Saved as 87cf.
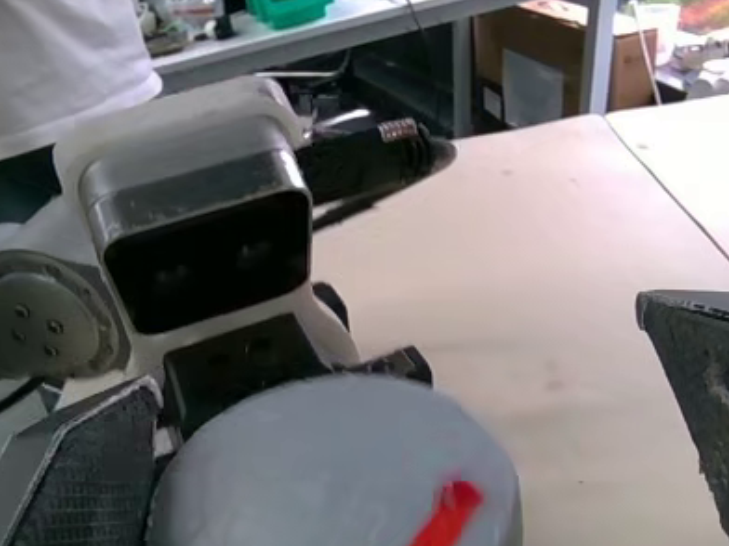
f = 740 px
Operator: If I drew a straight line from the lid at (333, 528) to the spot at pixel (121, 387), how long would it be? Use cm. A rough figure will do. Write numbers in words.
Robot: three centimetres
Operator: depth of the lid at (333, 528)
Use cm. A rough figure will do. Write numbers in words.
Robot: eight centimetres
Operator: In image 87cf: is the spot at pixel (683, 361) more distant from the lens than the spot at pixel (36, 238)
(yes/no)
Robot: no
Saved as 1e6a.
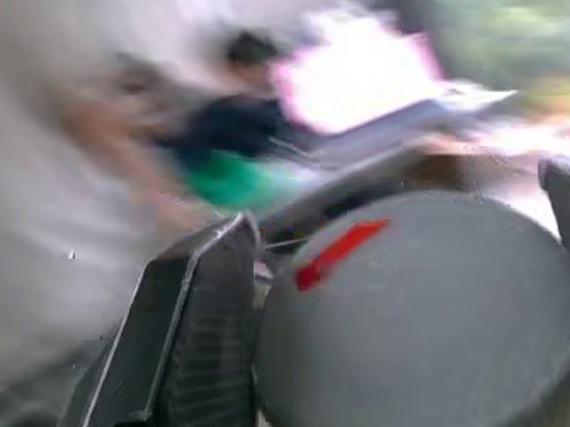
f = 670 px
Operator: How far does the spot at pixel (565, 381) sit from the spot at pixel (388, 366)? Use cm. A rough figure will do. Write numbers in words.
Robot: two centimetres
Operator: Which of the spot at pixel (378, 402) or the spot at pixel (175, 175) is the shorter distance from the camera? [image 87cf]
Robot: the spot at pixel (378, 402)
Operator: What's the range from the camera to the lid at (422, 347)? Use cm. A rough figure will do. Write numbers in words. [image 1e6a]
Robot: eight centimetres
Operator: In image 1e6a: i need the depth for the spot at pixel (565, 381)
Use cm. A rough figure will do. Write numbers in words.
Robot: eight centimetres
